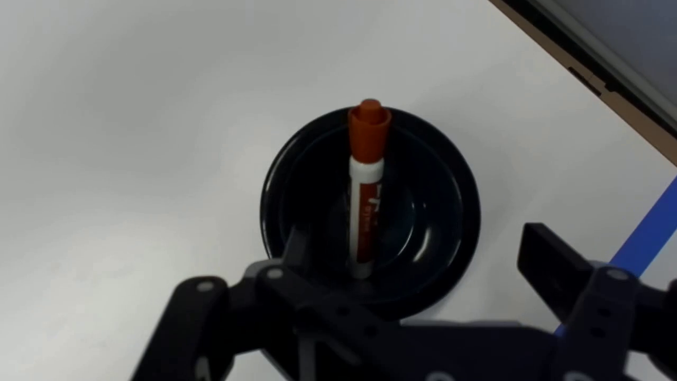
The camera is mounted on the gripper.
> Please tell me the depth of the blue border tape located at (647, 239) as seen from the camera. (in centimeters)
Maybe 28.1cm.
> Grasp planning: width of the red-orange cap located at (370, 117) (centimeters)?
Just about 1.7cm.
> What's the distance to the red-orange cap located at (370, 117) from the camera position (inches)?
Estimated at 6.6in.
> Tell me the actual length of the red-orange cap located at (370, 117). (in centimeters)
Somewhere around 2.9cm.
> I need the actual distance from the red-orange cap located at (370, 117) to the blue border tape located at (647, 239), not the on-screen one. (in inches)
Approximately 9.7in.
